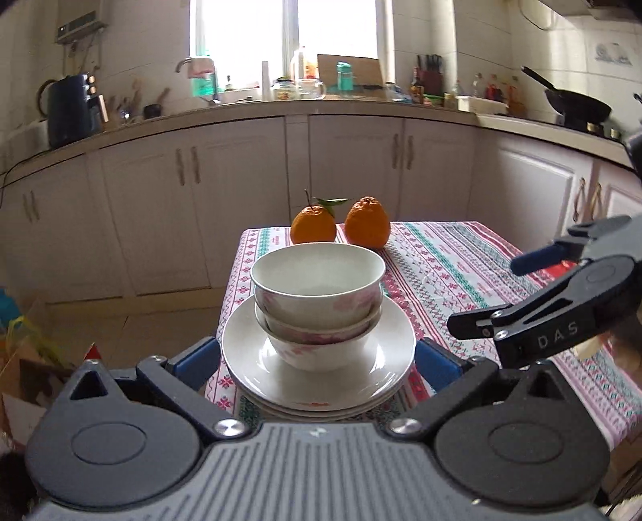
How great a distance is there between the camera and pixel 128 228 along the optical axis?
1047 millimetres

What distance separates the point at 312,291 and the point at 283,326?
0.220 ft

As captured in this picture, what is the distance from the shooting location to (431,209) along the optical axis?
1258mm

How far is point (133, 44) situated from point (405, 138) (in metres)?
1.486

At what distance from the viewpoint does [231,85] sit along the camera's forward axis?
1.315 meters

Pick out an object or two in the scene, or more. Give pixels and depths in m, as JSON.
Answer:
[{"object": "patterned tablecloth", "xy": [462, 273], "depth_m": 0.453}]

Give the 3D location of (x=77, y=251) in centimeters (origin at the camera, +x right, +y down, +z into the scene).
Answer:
(-108.9, -8.3, 103.2)

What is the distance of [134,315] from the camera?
4.058 feet

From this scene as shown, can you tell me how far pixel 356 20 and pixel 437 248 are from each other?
1.569m

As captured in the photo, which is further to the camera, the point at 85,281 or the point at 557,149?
the point at 85,281

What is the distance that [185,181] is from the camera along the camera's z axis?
3.334ft

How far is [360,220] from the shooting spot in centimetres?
48.9

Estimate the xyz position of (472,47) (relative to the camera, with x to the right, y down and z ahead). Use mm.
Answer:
(822, -1183, 1099)

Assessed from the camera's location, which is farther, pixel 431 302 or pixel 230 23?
pixel 230 23

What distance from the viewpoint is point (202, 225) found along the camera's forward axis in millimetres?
1114

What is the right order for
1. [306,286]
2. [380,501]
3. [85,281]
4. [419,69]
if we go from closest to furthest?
[380,501], [306,286], [85,281], [419,69]

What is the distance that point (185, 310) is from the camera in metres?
1.284

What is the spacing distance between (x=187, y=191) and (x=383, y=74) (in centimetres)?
124.5
